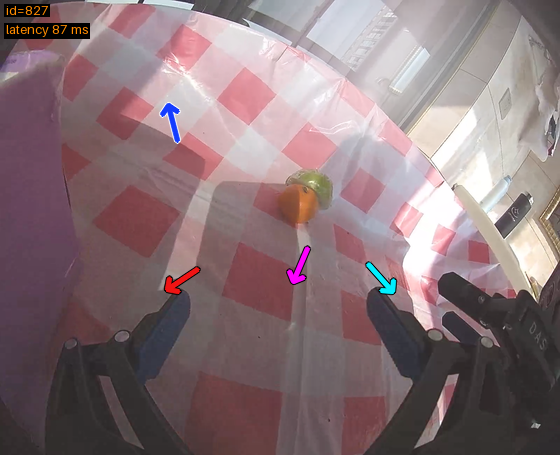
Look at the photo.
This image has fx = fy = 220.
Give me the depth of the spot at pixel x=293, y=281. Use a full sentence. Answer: In camera coordinates, the spot at pixel x=293, y=281 has a depth of 186 mm.
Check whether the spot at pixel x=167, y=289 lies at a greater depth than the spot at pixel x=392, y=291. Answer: no
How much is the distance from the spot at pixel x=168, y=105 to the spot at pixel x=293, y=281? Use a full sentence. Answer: As the crow flies, the spot at pixel x=168, y=105 to the spot at pixel x=293, y=281 is 245 mm.
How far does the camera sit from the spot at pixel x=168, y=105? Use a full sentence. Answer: The distance between the lens and the spot at pixel x=168, y=105 is 203 mm.
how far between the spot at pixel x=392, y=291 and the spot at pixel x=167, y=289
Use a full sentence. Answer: The estimated distance from the spot at pixel x=167, y=289 to the spot at pixel x=392, y=291 is 276 mm.
